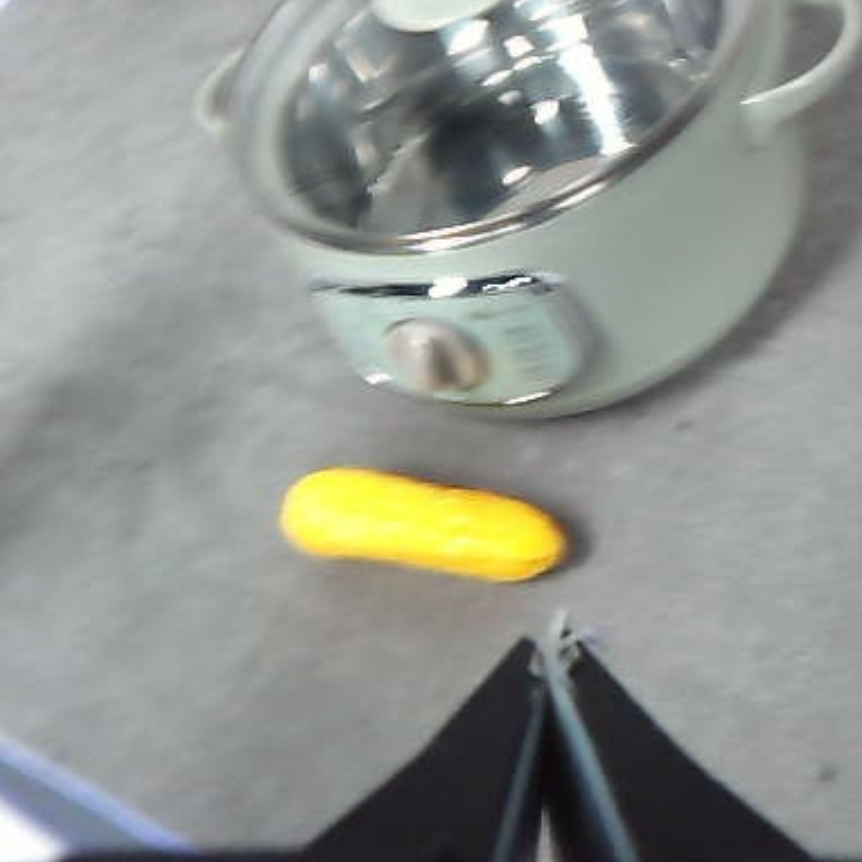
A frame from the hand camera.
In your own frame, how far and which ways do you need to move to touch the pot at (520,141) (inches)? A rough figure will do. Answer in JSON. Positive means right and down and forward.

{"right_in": -1, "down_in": -2, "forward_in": 17}

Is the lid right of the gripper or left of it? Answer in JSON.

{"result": "left"}

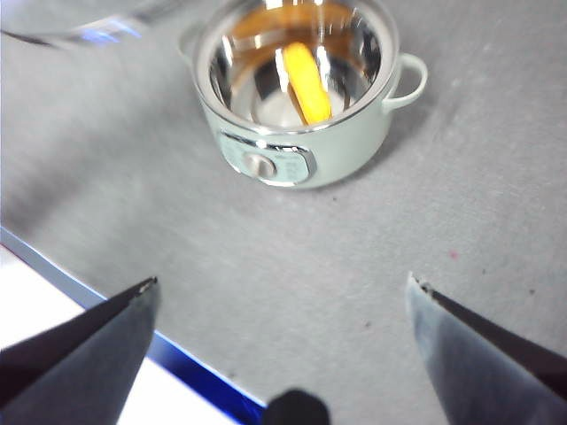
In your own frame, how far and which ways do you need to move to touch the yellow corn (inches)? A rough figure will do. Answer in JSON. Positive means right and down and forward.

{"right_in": 1, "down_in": -2, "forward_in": 17}

